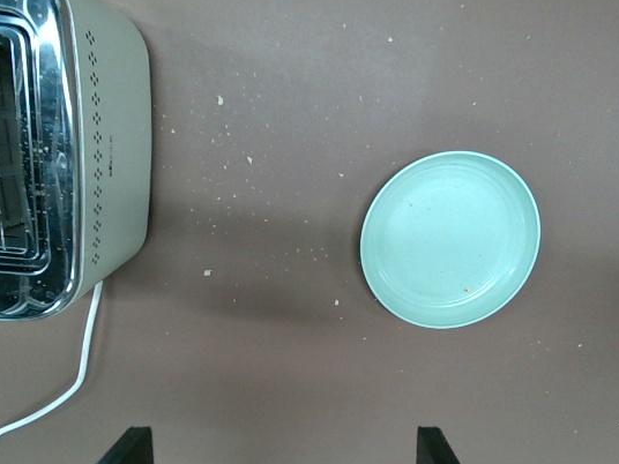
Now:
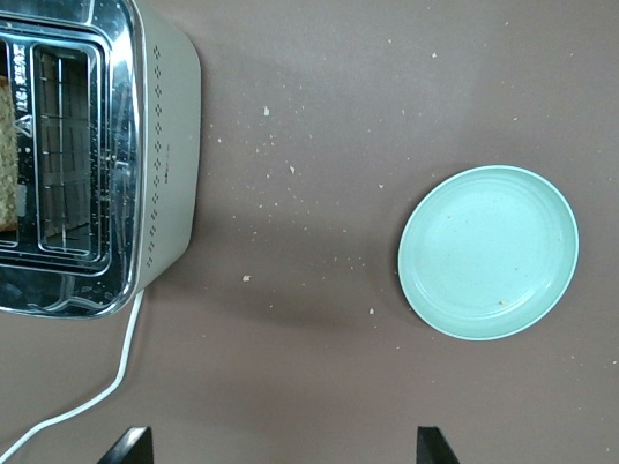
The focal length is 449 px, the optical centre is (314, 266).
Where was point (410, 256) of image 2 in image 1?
[373, 246]
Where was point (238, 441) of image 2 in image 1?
[207, 438]
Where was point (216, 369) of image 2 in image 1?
[181, 367]
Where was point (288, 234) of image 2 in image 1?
[248, 227]
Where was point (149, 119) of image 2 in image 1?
[84, 108]
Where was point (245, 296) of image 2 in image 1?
[207, 291]
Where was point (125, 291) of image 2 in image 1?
[68, 289]
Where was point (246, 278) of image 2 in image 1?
[207, 273]
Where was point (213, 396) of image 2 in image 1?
[179, 394]
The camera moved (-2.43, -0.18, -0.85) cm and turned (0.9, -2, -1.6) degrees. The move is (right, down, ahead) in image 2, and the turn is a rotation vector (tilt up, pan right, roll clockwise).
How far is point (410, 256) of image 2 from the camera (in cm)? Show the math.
Same point in image 1: (373, 246)
Lens distortion: small
Without the rotation = (373, 246) rotated by (-0.9, 2, 1.6) degrees = (389, 255)
Parallax in x = 389 - 410 = -21 px
Pixels from centre = 389 - 314 = 75 px
Depth = (focal length * move right - pixels from centre * move ahead) / parallax = (449 * (-2.43) - 75 * (-0.85)) / (-21) = (-1091.07 - (-63.75)) / (-21) = -1027.32 / (-21) = 48.9 cm
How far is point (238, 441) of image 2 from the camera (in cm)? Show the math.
Same point in image 1: (207, 438)
Lens distortion: small
Without the rotation = (207, 438) rotated by (-0.9, 2, 1.6) degrees = (218, 442)
Parallax in x = 218 - 238 = -20 px
Pixels from centre = 218 - 314 = -96 px
Depth = (focal length * move right - pixels from centre * move ahead) / parallax = (449 * (-2.43) - (-96) * (-0.85)) / (-20) = (-1091.07 - 81.6) / (-20) = -1172.67 / (-20) = 58.6 cm
